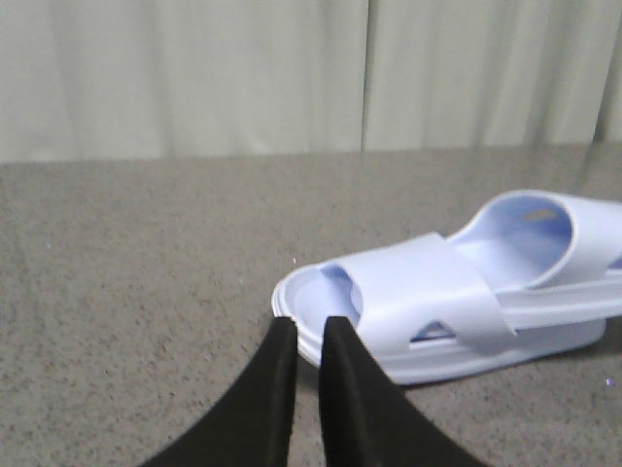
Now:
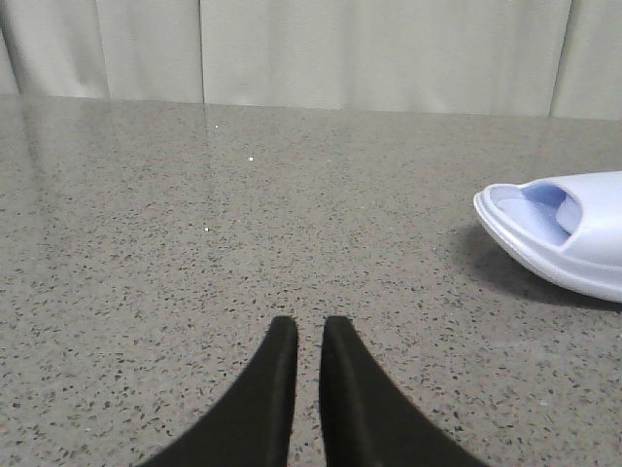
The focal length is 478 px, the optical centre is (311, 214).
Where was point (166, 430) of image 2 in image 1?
out of view
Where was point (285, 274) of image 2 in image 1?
[78, 419]
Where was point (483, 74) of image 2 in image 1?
[298, 116]
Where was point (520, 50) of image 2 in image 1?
[328, 92]
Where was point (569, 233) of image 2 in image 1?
[359, 317]
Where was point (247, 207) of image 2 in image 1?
[38, 322]
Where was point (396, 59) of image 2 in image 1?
[211, 105]
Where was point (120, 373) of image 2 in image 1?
out of view
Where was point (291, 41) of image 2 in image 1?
[91, 92]
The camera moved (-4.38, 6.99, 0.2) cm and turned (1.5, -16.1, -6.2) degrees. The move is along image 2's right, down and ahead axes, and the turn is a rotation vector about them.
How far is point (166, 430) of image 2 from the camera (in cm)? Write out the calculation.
In image 1: out of view, so can't triangulate
Depth ≈ 18.3 cm
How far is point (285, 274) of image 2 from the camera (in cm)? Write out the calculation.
In image 1: (78, 419)
Lens distortion: small
Without the rotation = (78, 419) rotated by (-1.5, 16.1, 6.2) degrees = (207, 397)
Shift in y = 397 - 274 = 123 px
Pixels from centre = 397 - 214 = 183 px
Depth = (focal length × move down - pixels from centre × move ahead) / shift = (478 × 6.99 - 183 × 0.2) / 123 = (3341.22 - 36.6) / 123 = 3304.62 / 123 = 26.9 cm
